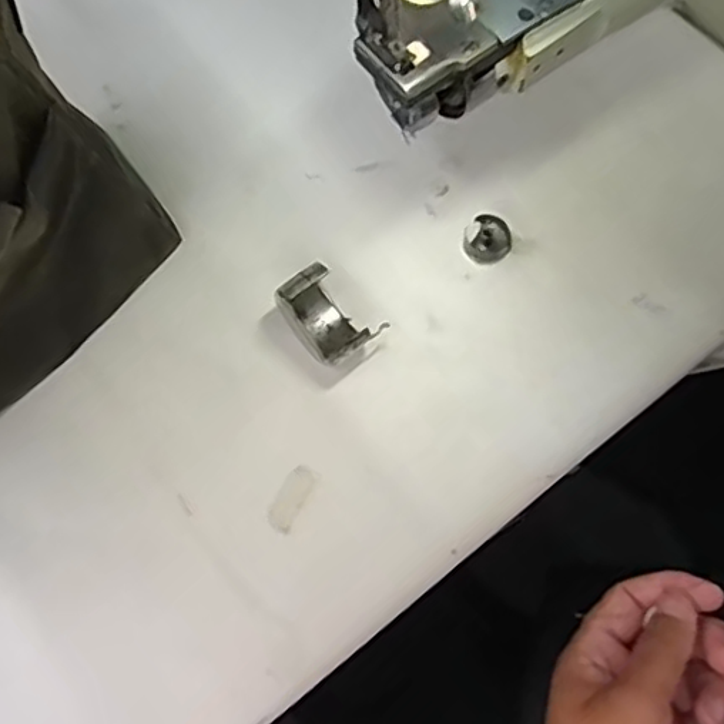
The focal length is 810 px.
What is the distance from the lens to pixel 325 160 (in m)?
0.45

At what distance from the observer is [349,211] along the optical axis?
44.2cm

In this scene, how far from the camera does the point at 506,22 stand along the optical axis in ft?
1.04

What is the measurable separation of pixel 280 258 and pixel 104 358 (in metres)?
0.10

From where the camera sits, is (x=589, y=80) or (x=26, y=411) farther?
(x=589, y=80)

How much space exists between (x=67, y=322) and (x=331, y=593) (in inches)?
7.06

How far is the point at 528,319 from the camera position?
1.384 ft

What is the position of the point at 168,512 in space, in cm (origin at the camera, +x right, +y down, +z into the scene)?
(-9.2, 7.1, 38.7)

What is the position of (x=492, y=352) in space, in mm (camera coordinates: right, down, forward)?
(66, -5, 415)

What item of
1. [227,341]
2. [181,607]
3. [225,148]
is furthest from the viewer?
[225,148]

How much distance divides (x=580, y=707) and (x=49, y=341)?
0.960 feet

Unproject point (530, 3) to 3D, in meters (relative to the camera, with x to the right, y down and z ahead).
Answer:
(0.067, -0.143, 0.320)

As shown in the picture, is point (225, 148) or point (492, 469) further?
point (225, 148)

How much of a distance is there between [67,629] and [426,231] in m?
0.26

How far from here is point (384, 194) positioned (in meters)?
0.45

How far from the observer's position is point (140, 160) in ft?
1.51

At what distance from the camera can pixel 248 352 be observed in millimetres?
413

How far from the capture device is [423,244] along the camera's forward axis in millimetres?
437

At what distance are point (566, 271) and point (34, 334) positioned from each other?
26.8 centimetres

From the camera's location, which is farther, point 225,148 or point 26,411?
point 225,148

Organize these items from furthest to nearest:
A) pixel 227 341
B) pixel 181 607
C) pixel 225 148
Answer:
1. pixel 225 148
2. pixel 227 341
3. pixel 181 607

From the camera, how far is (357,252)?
1.427ft

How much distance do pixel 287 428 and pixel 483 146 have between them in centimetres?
19.2
